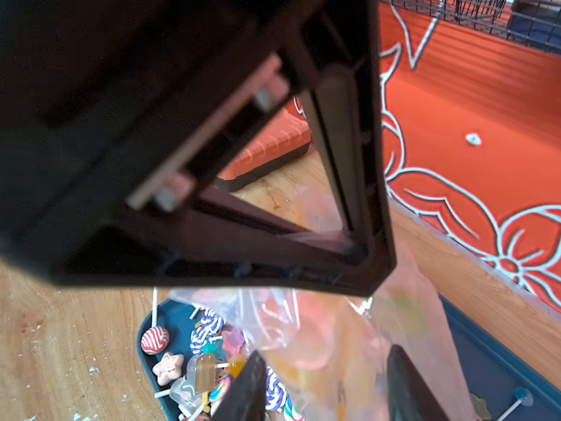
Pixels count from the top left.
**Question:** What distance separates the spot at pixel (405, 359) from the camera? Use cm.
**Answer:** 8.4 centimeters.

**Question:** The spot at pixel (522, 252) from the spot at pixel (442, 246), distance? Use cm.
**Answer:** 11.4 centimeters.

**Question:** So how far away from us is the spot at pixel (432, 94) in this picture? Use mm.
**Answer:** 411 millimeters.

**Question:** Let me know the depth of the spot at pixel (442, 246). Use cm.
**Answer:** 41.2 centimeters.

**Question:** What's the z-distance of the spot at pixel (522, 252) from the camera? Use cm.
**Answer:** 39.2 centimeters.

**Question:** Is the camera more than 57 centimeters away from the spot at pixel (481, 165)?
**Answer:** Nope.

